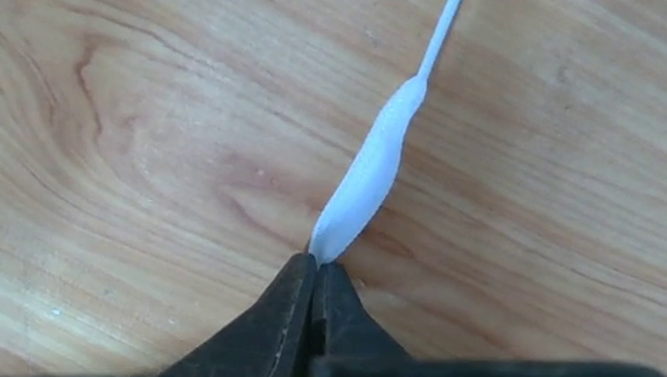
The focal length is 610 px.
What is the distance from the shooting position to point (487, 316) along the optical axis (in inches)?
5.82

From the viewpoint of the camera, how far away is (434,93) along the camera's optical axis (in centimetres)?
12.9

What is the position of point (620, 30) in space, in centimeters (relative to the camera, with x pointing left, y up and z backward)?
(-5.5, 3.0, -11.7)

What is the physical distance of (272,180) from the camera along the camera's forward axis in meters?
0.144

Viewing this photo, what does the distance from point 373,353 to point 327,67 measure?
6.6 cm

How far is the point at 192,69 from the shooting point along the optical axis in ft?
0.449

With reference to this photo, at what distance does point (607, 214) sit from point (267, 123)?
0.254 feet

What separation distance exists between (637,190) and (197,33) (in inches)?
3.94

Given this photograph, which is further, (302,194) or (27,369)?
(27,369)

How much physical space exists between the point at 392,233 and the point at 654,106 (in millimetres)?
62

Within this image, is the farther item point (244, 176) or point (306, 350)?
point (244, 176)

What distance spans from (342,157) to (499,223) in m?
0.038

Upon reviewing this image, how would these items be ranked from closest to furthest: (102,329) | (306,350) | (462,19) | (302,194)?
(306,350) → (462,19) → (302,194) → (102,329)

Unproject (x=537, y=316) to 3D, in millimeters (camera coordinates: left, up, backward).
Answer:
(-49, -31, -145)

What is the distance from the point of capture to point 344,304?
0.110 metres

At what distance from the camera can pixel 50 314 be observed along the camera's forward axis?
0.174 metres

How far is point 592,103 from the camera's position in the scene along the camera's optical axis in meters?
0.124

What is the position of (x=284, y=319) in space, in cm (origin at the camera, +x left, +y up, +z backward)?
(0.8, -2.2, -10.4)

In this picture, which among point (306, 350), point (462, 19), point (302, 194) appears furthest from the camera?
point (302, 194)

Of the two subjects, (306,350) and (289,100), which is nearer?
(306,350)

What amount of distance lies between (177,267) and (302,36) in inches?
2.72

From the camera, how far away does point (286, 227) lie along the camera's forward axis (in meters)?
0.148

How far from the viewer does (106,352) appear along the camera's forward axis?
17.6 cm
